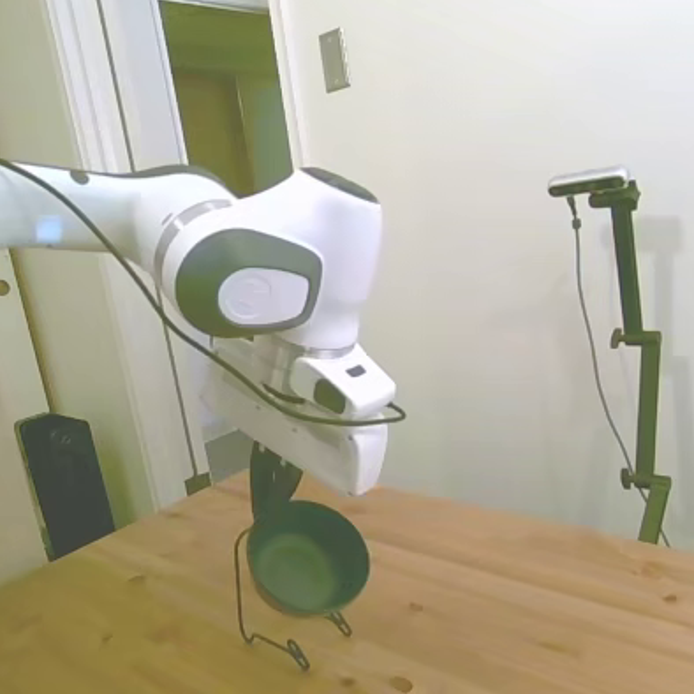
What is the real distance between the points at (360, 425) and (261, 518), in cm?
17.7
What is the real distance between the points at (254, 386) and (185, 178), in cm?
19.1
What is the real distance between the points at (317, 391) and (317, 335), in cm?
4.6
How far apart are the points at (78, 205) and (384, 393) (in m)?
0.279
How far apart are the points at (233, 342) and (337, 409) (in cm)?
13.8
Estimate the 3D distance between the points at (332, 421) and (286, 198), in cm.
18.4
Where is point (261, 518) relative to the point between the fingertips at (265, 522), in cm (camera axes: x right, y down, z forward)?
-0.1, -0.6, -1.5
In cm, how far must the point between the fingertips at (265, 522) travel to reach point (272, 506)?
3.7
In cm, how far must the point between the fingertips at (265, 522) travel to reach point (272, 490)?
5.1
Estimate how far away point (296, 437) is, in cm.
62.0
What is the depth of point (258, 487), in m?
0.676
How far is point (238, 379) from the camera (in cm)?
64.8
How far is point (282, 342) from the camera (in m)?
0.567
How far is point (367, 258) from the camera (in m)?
0.542
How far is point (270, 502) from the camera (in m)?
0.671
